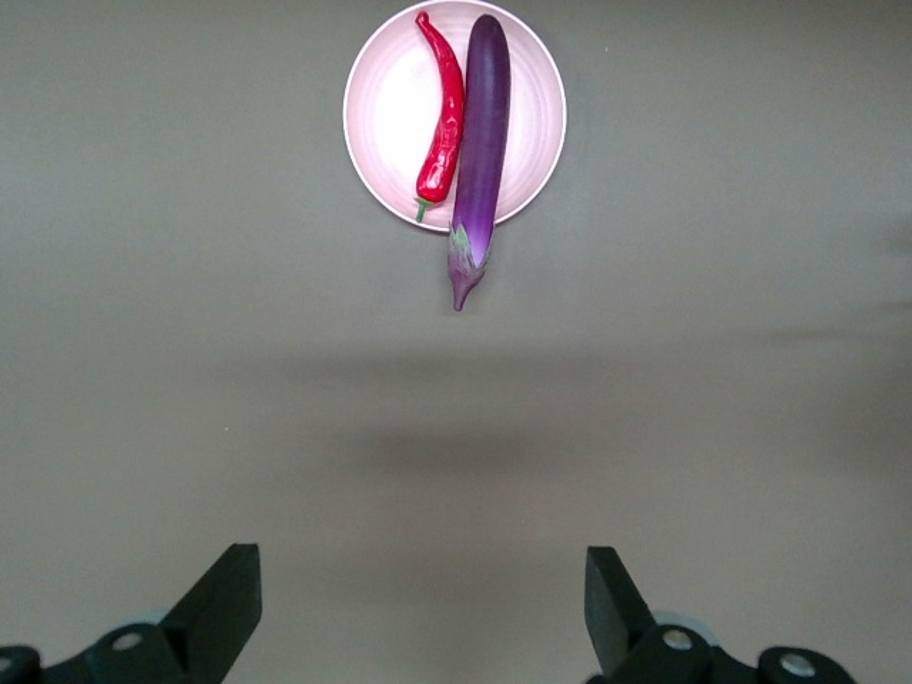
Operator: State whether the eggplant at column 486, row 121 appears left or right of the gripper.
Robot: Right
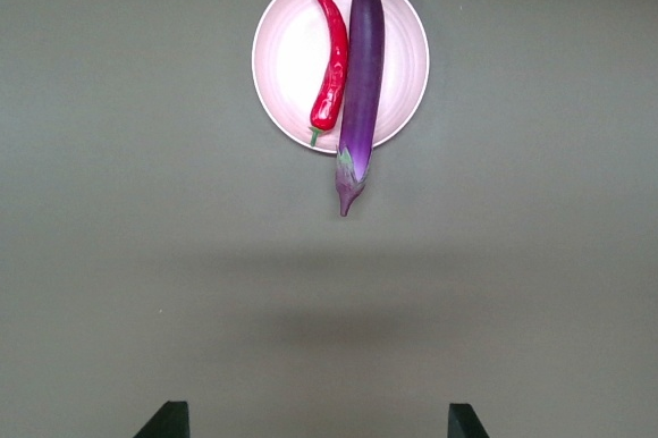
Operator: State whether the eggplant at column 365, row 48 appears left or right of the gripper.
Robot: Right
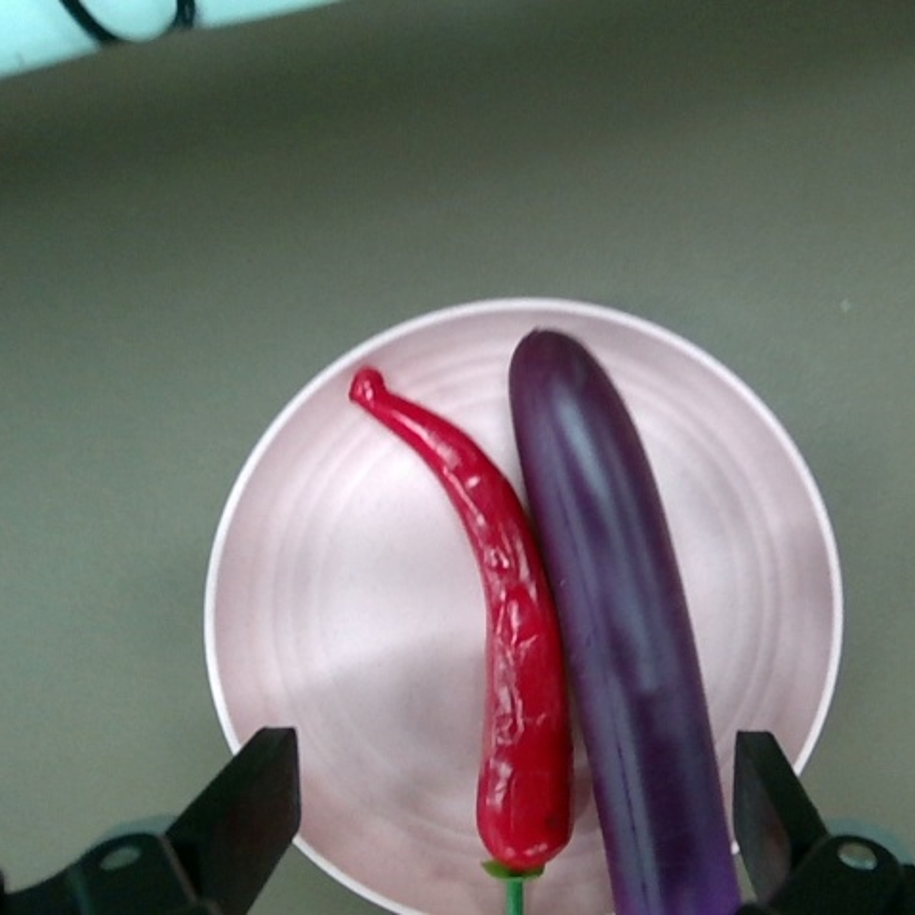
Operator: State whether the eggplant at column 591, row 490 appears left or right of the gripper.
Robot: Right
